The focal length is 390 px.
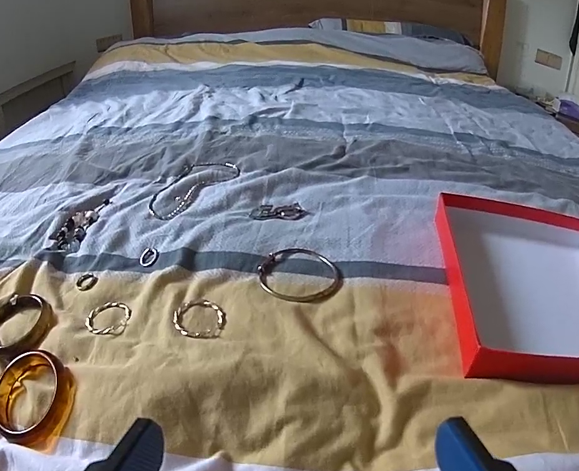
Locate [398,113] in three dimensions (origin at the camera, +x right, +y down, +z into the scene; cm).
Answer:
(23.3, -27.4, 78.8)

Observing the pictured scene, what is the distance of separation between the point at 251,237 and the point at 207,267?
0.194 ft

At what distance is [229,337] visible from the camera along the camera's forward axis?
273 millimetres

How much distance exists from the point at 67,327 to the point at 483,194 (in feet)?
1.622

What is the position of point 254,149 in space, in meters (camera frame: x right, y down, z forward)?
(-0.053, -0.133, 0.579)

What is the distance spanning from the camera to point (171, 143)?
0.622 metres

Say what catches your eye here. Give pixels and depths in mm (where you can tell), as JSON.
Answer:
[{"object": "chain necklace", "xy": [189, 188]}, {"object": "thin silver bangle", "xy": [300, 274]}, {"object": "dark bangle", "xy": [16, 323]}, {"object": "empty red box", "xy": [545, 282], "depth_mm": 326}, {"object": "amber bangle", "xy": [34, 399]}]

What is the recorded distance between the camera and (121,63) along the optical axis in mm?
1339

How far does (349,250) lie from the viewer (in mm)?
363

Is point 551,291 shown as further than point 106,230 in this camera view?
No

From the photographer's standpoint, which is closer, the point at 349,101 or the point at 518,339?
the point at 518,339

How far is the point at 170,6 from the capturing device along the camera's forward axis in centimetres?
166.3

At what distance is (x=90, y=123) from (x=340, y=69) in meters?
0.810

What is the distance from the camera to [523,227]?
376 mm

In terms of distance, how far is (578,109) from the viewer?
1482 millimetres

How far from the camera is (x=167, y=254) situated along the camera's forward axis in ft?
1.171

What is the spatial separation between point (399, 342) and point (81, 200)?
1.391 ft

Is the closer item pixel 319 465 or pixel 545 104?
pixel 319 465
